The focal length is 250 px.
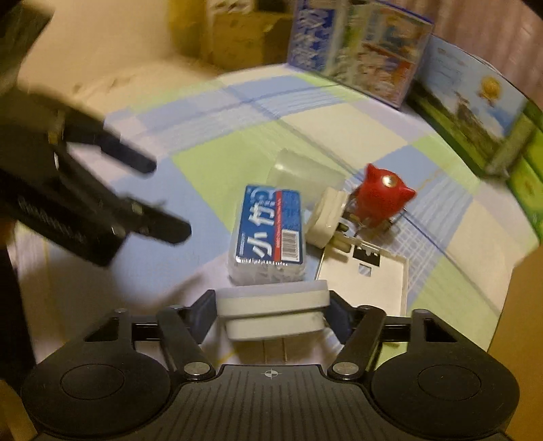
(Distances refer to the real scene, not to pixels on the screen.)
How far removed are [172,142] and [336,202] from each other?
21.5 centimetres

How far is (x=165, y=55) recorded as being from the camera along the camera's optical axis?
1240mm

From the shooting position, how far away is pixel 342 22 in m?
0.36

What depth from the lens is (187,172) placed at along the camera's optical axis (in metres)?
0.25

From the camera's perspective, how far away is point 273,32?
858 mm

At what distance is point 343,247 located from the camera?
0.21 m

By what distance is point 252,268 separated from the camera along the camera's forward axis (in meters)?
0.17

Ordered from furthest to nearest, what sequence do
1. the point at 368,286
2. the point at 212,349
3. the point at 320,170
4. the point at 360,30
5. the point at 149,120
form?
1. the point at 360,30
2. the point at 149,120
3. the point at 320,170
4. the point at 368,286
5. the point at 212,349

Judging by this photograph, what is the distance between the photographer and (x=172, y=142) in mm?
285

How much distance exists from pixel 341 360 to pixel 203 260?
0.15 metres

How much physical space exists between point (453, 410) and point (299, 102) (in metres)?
0.44

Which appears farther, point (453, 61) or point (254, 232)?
point (453, 61)

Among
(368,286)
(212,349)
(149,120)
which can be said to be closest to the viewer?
(212,349)

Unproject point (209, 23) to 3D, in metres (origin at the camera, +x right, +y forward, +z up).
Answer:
(-0.327, 0.982, 1.134)

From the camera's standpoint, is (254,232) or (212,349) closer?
(212,349)

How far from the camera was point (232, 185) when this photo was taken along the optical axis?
0.823 ft

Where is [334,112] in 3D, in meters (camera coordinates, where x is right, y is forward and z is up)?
(0.108, 0.387, 0.208)

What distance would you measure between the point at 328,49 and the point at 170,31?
1.36 m

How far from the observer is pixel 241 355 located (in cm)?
15.8

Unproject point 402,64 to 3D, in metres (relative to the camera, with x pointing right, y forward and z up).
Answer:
(0.259, 0.366, 0.336)

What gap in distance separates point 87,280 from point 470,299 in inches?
14.54

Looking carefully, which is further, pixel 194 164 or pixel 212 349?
pixel 194 164

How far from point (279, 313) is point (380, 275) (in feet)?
0.43
